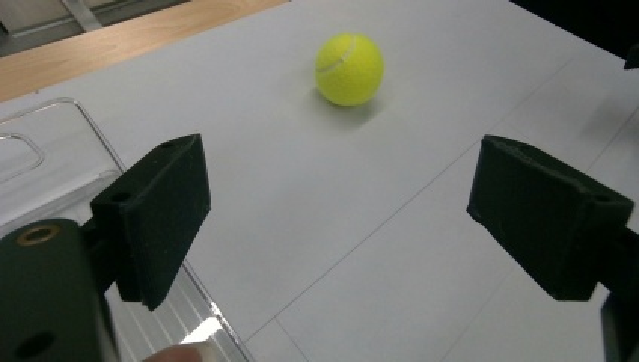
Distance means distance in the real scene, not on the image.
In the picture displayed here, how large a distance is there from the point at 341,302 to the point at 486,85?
1.023 feet

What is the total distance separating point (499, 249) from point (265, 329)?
0.633 ft

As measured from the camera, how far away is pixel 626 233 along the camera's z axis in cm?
6.6

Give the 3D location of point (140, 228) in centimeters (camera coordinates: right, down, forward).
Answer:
(-3.7, 1.0, 6.8)

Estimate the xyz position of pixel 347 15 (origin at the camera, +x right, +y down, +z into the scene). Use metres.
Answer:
(0.039, -0.218, 0.430)

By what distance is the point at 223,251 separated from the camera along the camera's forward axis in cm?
23.3

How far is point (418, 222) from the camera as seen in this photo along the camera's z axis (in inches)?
10.52

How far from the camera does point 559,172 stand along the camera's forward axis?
0.073 m

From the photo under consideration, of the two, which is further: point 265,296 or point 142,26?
point 142,26

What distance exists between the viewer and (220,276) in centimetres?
22.3

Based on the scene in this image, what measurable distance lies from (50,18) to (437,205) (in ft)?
5.976

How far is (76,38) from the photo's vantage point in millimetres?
380

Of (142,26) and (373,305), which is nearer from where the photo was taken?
(373,305)

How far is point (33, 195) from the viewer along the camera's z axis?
0.239 metres

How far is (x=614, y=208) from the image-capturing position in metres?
0.064

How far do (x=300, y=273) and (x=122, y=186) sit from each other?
0.176 metres

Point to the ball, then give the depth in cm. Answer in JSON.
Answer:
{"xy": [348, 68], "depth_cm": 28.3}

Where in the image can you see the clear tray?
(192,332)

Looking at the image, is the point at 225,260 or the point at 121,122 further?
the point at 121,122
